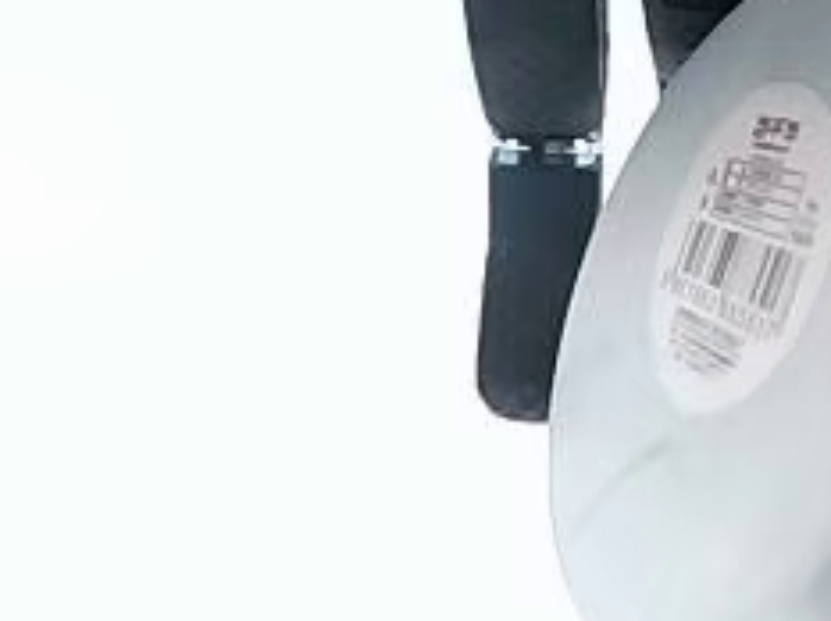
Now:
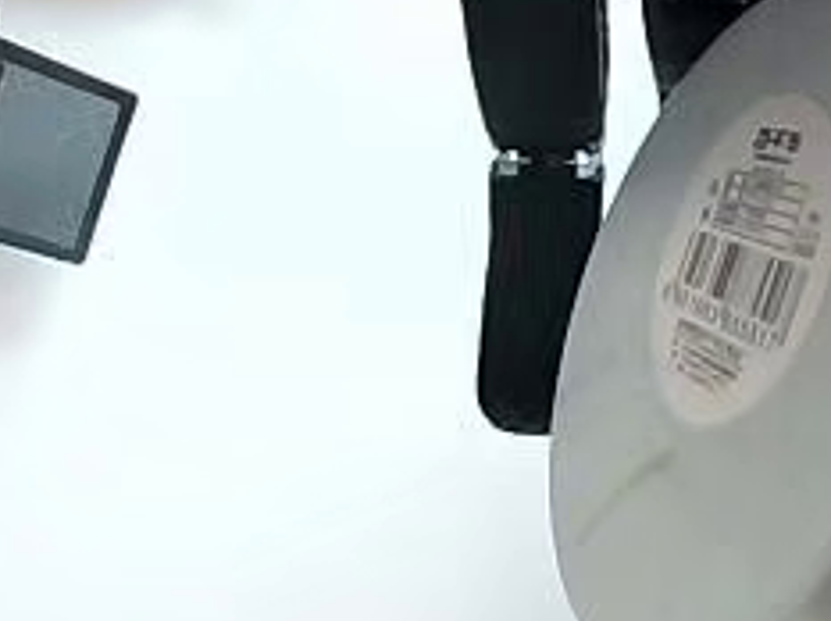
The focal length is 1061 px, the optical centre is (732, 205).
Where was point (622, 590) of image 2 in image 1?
moved
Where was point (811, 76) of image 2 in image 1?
moved
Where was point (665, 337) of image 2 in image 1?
moved
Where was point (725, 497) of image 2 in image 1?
moved
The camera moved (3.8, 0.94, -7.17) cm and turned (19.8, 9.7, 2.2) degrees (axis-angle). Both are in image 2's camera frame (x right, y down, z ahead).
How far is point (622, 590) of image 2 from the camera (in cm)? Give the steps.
Same point in image 1: it moved, so can't triangulate
Estimated depth ≈ 8.7 cm
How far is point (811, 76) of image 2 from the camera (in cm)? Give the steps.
Same point in image 1: it moved, so can't triangulate
Estimated depth ≈ 8.8 cm
